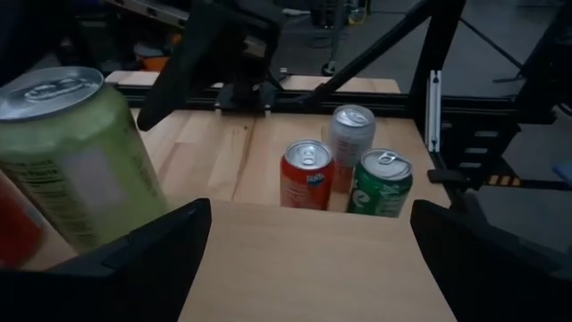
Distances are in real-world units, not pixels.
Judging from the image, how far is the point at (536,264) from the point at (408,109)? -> ~59.2 centimeters
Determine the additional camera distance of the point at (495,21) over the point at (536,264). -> ~367.8 centimeters
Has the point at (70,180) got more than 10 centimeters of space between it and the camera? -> yes
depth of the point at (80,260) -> ~6.1 centimeters
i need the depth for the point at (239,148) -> ~52.9 centimeters
